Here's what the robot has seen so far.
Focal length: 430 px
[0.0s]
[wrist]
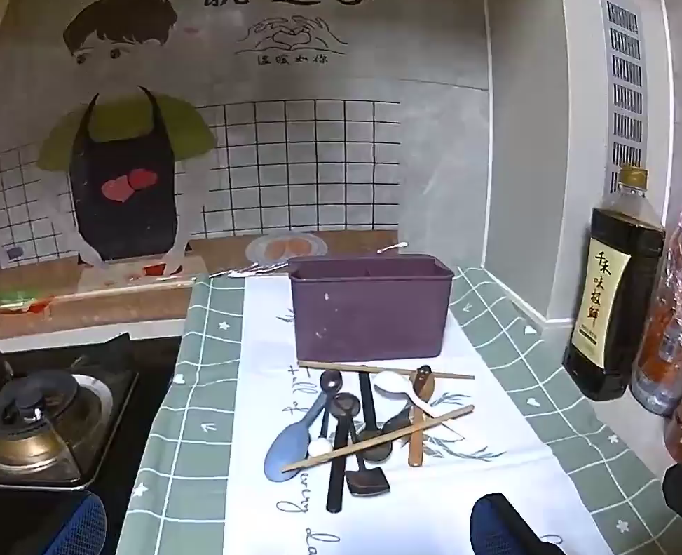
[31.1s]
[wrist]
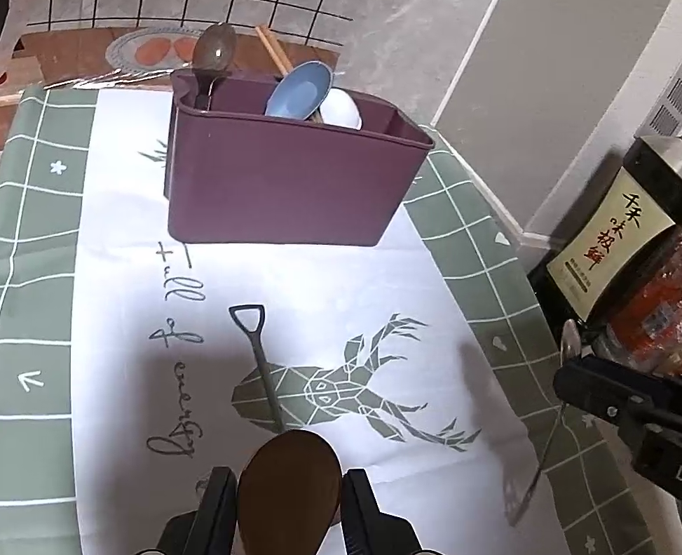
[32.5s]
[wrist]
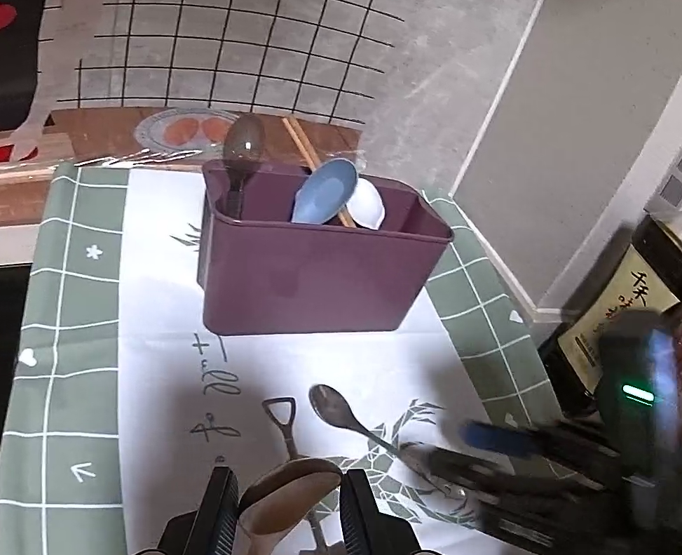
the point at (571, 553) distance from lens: 14 cm
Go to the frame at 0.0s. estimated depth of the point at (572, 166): 44 cm
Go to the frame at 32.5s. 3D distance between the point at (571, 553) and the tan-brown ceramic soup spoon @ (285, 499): 14 cm
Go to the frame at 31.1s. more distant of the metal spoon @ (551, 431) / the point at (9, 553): the metal spoon @ (551, 431)
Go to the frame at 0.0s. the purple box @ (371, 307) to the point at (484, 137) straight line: 34 cm
